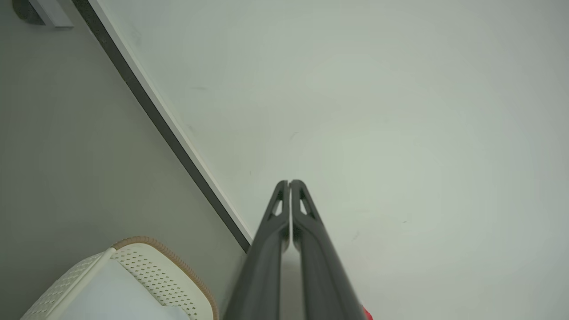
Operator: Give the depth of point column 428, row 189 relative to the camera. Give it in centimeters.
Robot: 63.0
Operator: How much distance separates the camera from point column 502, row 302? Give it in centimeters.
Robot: 83.9
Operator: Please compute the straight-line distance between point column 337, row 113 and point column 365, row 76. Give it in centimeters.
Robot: 10.6
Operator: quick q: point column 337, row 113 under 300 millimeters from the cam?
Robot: no
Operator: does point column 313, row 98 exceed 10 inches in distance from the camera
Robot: yes
